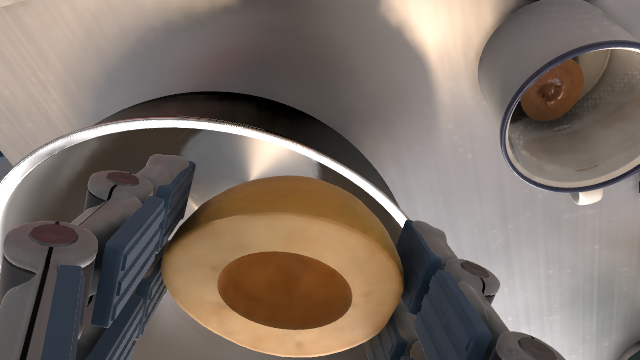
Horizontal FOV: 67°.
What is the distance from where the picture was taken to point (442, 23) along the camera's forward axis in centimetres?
29.9

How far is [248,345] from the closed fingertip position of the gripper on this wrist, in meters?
0.03

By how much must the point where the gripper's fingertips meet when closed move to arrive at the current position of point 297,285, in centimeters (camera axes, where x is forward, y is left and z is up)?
(1.5, -0.4, -0.4)

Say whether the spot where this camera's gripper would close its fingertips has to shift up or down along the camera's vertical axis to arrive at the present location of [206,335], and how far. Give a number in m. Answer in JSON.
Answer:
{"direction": "down", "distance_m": 0.096}

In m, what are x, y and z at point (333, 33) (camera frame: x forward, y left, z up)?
(0.307, -0.009, 0.093)

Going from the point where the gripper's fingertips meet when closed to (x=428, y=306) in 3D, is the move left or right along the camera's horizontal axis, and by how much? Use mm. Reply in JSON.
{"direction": "right", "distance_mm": 39}

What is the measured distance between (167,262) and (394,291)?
6.6cm

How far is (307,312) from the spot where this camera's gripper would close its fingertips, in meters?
0.02

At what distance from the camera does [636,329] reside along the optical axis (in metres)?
0.47

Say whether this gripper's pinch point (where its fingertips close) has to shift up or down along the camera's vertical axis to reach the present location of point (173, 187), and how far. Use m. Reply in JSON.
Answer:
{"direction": "up", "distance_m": 0.029}

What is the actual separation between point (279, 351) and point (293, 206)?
0.06 m

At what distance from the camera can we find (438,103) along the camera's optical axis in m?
0.33

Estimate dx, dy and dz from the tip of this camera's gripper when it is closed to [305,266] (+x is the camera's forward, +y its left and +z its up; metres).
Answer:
(0.013, -0.006, 0.002)

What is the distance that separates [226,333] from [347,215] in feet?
0.21

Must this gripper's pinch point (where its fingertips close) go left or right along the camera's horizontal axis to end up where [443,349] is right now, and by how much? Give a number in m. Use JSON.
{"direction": "right", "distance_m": 0.040}

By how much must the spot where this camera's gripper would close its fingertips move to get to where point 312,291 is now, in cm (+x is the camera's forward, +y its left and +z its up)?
(1.4, -0.8, -0.6)

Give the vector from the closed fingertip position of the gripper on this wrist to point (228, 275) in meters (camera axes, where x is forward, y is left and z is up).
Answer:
(0.004, 0.017, 0.001)

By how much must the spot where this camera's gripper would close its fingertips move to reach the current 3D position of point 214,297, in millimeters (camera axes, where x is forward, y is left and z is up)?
(1, 21, -5)

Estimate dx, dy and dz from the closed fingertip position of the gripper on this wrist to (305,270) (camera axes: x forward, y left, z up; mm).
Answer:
(14, -6, 1)

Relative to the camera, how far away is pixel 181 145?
36.0 centimetres
